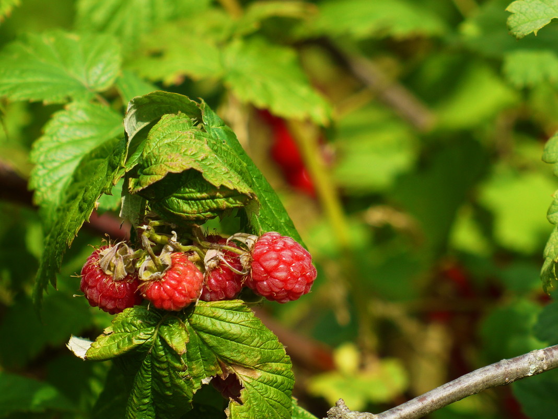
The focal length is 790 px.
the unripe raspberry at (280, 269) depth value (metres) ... 0.18
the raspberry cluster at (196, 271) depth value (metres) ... 0.18
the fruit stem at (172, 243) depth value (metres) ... 0.19
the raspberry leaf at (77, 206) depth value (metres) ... 0.20
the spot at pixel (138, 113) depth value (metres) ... 0.20
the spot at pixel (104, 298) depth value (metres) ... 0.19
